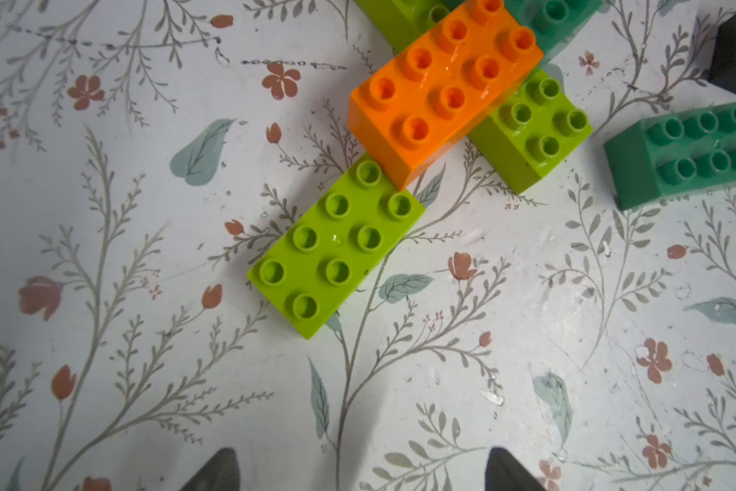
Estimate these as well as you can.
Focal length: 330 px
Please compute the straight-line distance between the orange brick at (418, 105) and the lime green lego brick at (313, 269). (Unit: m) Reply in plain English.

The orange brick at (418, 105) and the lime green lego brick at (313, 269) are 0.067 meters apart.

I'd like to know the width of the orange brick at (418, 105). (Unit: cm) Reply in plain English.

The orange brick at (418, 105) has a width of 3.4 centimeters.

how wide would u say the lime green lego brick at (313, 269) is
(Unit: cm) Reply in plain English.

A gripper closing on the lime green lego brick at (313, 269) needs an opening of about 3.2 centimeters.

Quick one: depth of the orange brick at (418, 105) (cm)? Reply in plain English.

The z-distance from the camera to the orange brick at (418, 105) is 11.9 centimeters.

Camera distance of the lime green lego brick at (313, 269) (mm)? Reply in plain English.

The distance from the camera to the lime green lego brick at (313, 269) is 126 millimeters.

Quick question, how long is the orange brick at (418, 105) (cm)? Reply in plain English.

In the real world, the longest dimension of the orange brick at (418, 105) is about 7.0 centimeters.

